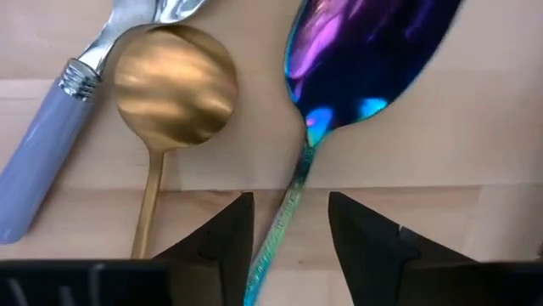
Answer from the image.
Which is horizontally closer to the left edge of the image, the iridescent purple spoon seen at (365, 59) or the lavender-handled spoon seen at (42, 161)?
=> the lavender-handled spoon
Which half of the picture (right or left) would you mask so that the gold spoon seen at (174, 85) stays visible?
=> right
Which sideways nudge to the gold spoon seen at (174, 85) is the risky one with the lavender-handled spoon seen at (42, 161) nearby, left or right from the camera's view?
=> left
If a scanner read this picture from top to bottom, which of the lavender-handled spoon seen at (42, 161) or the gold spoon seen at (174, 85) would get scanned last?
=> the lavender-handled spoon
